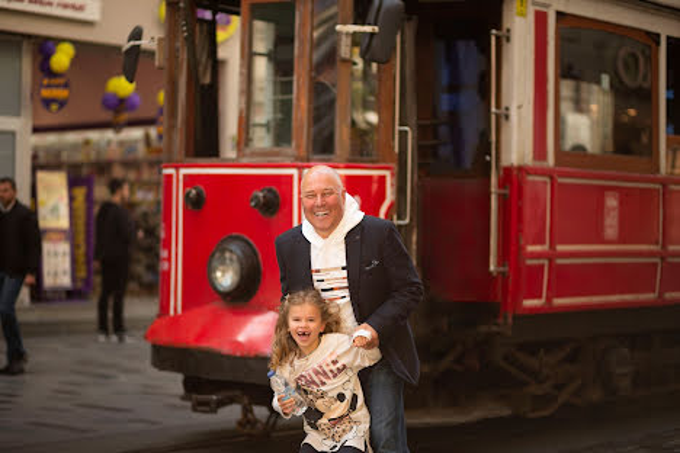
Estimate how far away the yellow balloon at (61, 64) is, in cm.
1667.2
